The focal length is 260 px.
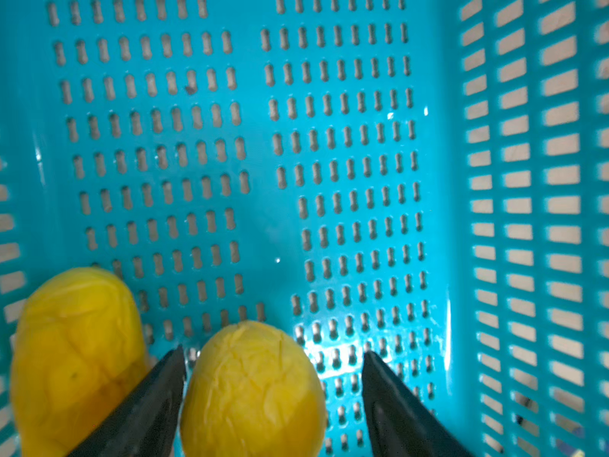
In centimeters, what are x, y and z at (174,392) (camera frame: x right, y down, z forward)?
(-4.1, 4.8, 7.7)

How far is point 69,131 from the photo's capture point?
98 mm

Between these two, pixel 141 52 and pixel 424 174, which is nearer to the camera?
pixel 141 52

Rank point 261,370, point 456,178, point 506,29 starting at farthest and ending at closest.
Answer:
point 456,178 > point 506,29 > point 261,370

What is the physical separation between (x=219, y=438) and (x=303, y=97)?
12.9cm

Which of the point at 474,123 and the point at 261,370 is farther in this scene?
the point at 474,123

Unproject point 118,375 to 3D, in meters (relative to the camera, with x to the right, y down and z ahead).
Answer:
(-0.066, 0.049, 0.084)

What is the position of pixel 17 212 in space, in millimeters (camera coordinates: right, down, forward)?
(-113, -6, 87)

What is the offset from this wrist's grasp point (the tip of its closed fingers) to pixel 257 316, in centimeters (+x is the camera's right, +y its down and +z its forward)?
(-1.1, -0.7, 3.2)

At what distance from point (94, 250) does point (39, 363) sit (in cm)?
4.5

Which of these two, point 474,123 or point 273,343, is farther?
point 474,123

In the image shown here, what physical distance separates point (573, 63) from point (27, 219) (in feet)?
0.687

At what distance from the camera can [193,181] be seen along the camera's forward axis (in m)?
0.113

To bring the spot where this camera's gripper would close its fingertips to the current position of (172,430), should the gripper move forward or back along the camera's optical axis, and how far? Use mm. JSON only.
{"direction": "back", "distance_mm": 17}

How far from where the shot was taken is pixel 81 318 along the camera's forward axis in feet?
0.265

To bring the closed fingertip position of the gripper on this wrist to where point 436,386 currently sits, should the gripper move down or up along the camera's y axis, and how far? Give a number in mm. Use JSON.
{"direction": "down", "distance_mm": 34}

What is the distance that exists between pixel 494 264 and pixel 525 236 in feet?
0.056

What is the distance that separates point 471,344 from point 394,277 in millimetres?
50

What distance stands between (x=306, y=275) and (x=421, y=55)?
12.0 centimetres

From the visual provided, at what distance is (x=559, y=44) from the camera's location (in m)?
0.105

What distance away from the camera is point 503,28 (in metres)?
0.113

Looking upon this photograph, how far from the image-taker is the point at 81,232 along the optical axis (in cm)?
10.2

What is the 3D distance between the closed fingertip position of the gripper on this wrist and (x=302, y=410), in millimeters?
18

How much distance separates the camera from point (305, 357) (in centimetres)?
9.4

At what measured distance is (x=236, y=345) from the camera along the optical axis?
0.288 ft

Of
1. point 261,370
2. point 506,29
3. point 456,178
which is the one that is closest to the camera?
point 261,370

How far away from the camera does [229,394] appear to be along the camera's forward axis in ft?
0.254
